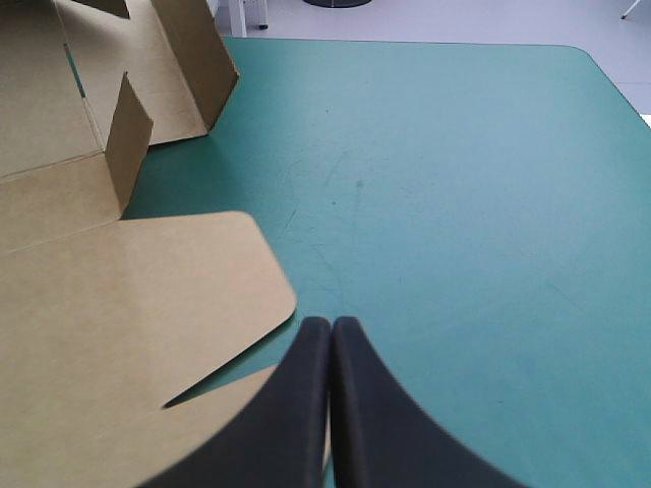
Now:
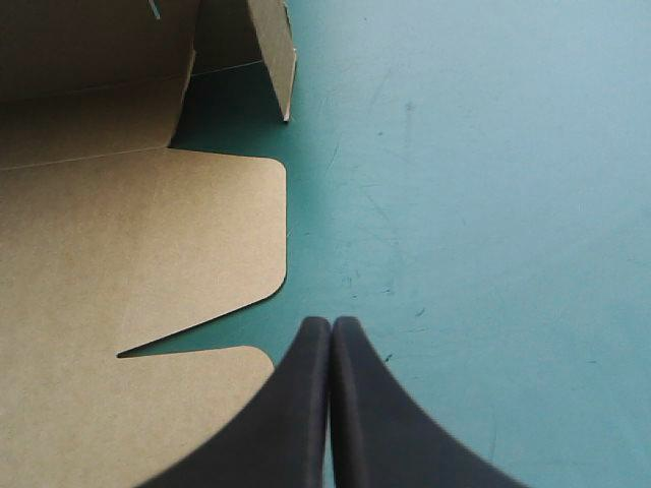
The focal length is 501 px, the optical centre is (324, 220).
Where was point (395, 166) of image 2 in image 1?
[344, 230]
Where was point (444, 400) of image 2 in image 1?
hidden
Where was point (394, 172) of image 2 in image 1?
[343, 235]
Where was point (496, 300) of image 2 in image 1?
[423, 346]
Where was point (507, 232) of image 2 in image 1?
[435, 291]
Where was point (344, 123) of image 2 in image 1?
[302, 191]
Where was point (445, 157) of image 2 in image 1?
[387, 226]
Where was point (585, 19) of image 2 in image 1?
[506, 131]
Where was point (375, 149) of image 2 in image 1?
[328, 215]
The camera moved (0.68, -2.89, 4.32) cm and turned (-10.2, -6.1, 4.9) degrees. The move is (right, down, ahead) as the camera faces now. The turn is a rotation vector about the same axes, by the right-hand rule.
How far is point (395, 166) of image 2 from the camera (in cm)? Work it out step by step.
In image 1: (344, 230)
Lens distortion: small
Corrected for the turn = (344, 230) rotated by (10.2, 6.1, -4.9) degrees = (395, 136)
Shift in y = 136 - 166 = -30 px
Pixels from centre = 136 - 220 = -84 px
Depth = (focal length * move down - pixels from centre * move ahead) / shift = (501 * (-2.89) - (-84) * 4.32) / (-30) = (-1447.89 - (-362.88)) / (-30) = -1085.01 / (-30) = 36.2 cm
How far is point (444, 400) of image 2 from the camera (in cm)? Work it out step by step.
In image 1: hidden, so can't triangulate
Depth: about 25.6 cm
